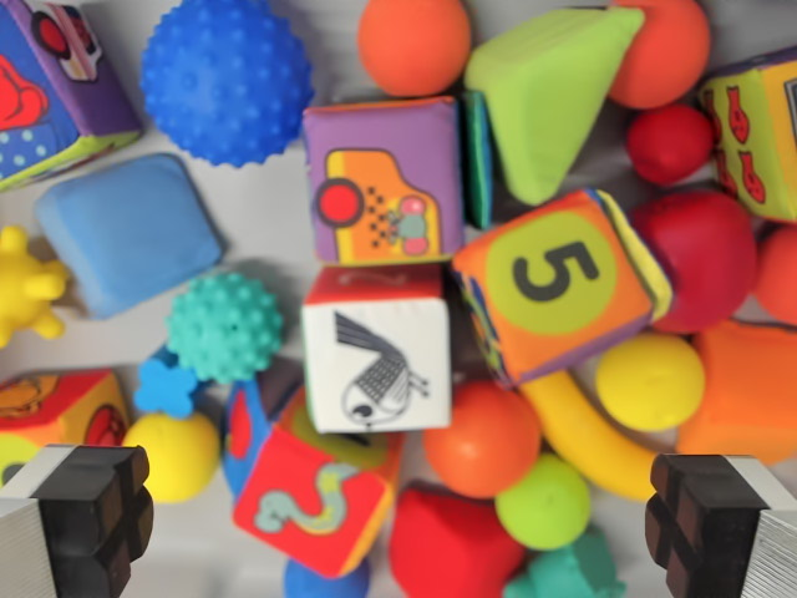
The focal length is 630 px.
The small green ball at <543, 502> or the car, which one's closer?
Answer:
the car
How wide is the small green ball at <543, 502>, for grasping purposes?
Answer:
56 mm
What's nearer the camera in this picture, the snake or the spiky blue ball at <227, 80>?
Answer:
the spiky blue ball
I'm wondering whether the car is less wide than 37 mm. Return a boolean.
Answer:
false
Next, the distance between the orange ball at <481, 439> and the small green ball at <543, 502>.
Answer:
66 mm
